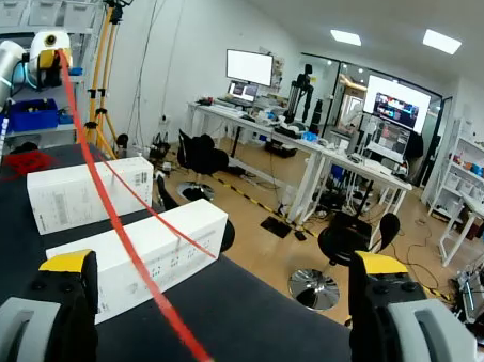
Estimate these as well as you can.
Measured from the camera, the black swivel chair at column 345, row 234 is one hundred sixteen centimetres away.
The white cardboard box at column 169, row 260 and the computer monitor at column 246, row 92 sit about two hundred forty-seven centimetres from each other.
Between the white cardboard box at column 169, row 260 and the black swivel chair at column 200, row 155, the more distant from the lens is the black swivel chair.
